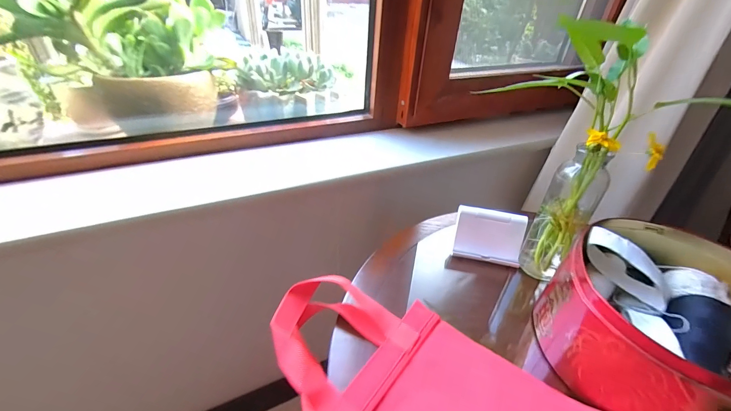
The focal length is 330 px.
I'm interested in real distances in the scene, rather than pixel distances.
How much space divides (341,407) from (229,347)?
0.92 metres

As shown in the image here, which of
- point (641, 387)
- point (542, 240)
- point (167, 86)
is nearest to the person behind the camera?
point (641, 387)

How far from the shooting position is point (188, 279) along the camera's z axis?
868 mm

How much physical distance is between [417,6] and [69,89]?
2.107 ft

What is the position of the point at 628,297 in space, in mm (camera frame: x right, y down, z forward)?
(304, 107, 377)

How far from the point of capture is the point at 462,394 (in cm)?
32.5

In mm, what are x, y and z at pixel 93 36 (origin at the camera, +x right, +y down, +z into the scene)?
(-415, -258, 498)

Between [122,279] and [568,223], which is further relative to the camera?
[122,279]

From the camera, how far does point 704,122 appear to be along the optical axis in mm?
543

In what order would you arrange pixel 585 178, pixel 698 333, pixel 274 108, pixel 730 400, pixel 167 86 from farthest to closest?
pixel 274 108
pixel 167 86
pixel 585 178
pixel 698 333
pixel 730 400

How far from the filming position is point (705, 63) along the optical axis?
0.47 m

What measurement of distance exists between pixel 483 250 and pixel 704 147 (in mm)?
497

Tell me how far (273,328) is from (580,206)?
39.0 cm

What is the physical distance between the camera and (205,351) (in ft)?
3.29

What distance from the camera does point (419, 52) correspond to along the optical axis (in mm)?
604

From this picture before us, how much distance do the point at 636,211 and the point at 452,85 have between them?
42.7 centimetres

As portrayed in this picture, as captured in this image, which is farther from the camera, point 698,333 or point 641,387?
point 698,333

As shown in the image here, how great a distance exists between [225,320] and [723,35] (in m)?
1.25

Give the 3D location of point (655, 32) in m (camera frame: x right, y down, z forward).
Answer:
(0.459, -0.273, 0.517)

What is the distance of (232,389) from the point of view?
3.635 ft

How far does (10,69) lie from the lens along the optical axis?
1.551 ft

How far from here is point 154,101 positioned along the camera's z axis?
54.1 centimetres

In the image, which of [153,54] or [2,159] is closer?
[2,159]
